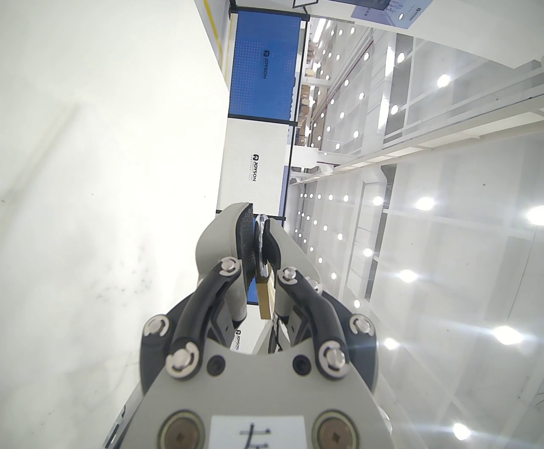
Operator: Depth of the surface at [428, 34] from the viewer, in meters?
Robot: The surface at [428, 34] is at a depth of 2.43 metres.
Operator: For this photo, is the surface at [409, 433] or the surface at [302, 4] closer to the camera?
Robot: For the surface at [409, 433] versus the surface at [302, 4], closer to the camera is the surface at [302, 4].
Operator: Depth of the surface at [343, 14] from the viewer, in meters?
Robot: Measured from the camera, the surface at [343, 14] is 2.46 metres away.
